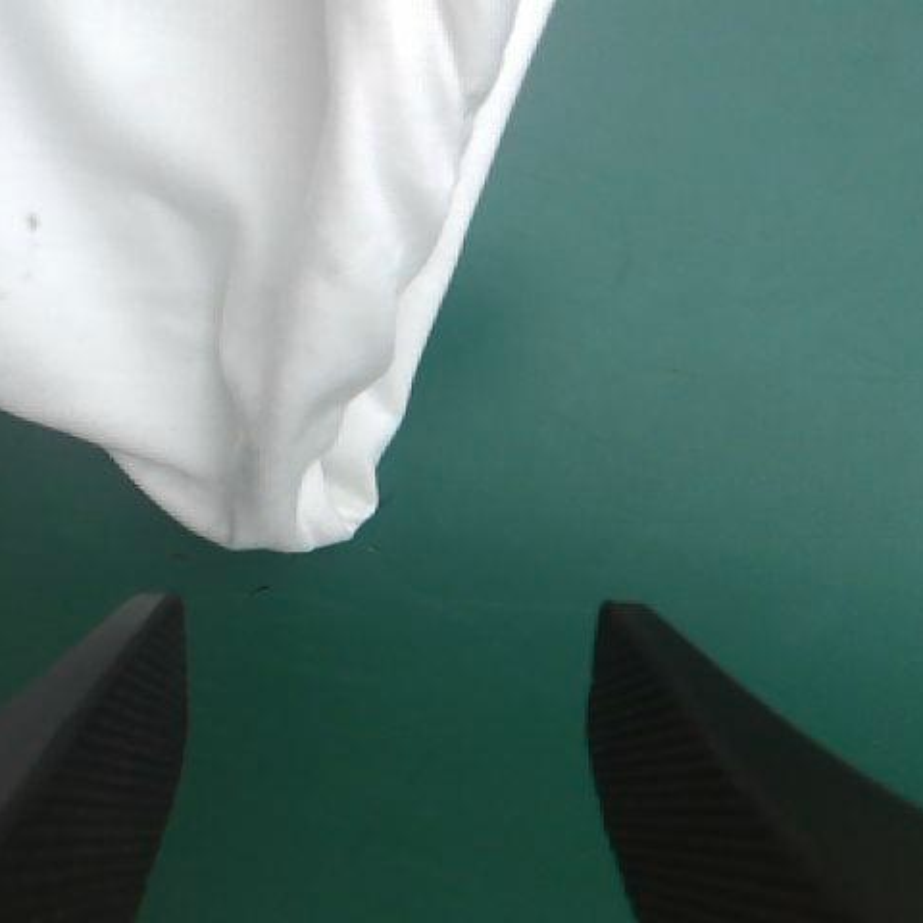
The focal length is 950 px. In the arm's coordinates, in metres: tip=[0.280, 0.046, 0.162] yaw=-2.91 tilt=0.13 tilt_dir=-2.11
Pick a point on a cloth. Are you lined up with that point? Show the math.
Cloth: at (160, 225)
Where the gripper would land: (353, 474)
Offset right in the image ~ -0.038 m
Offset up in the image ~ 0.050 m
Image right, in the arm's axes = (cos(yaw), sin(yaw)) = (cos(-2.91), sin(-2.91)) = (-0.973, -0.230)
Image up, in the arm's axes = (-sin(yaw), cos(yaw)) = (0.230, -0.973)
Move = offset right * image right + offset up * image up = -0.038 * (-0.973, -0.230) + 0.050 * (0.230, -0.973) = (0.048, -0.040) m
Goal = tip + move = (0.280, 0.046) + (0.048, -0.040) = (0.328, 0.006) m
Distance to move = sqrt(0.048**2 + (-0.040)**2) = 0.062 m
Lined up (within 0.02 m)? 0.062 >= 0.02, so no
